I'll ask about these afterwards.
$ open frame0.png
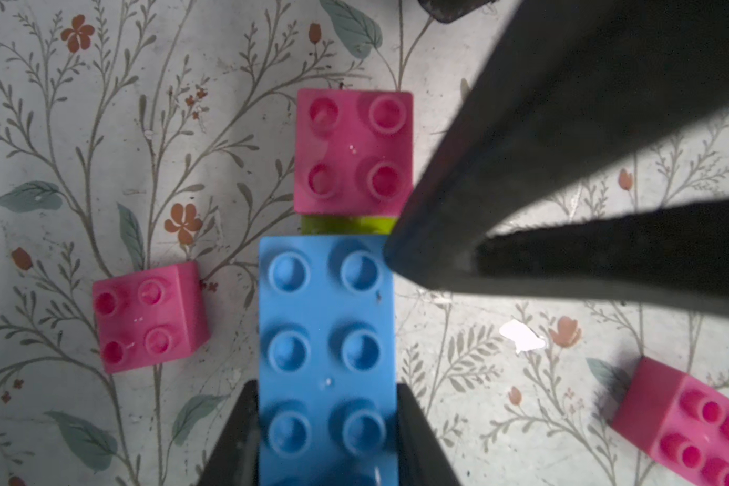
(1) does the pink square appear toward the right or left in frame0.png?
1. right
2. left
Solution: 1
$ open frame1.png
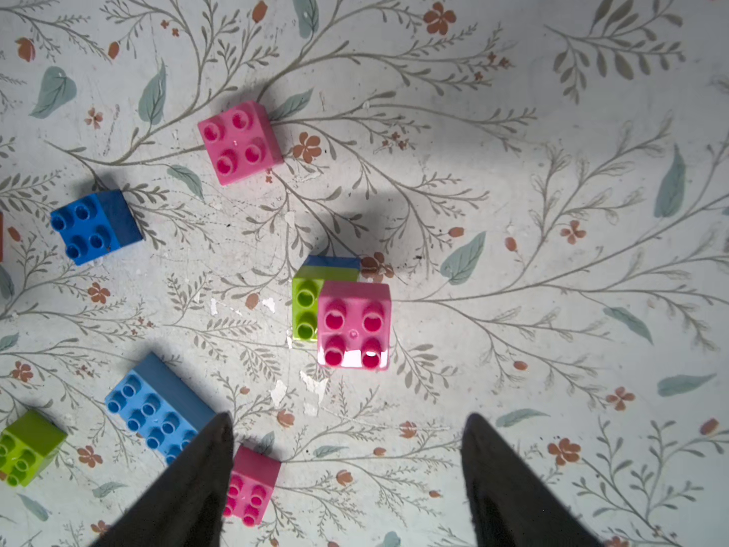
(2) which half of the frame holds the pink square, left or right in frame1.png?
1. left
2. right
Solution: 1
